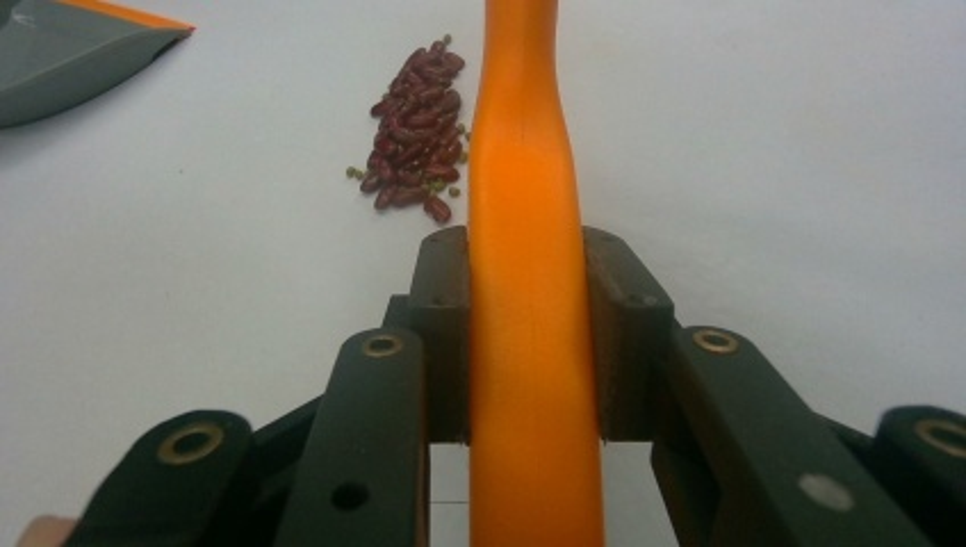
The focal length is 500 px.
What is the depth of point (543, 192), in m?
0.078
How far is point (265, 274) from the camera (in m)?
0.221
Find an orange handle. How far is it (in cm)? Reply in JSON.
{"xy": [534, 450], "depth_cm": 7.1}
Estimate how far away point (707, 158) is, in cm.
21.6
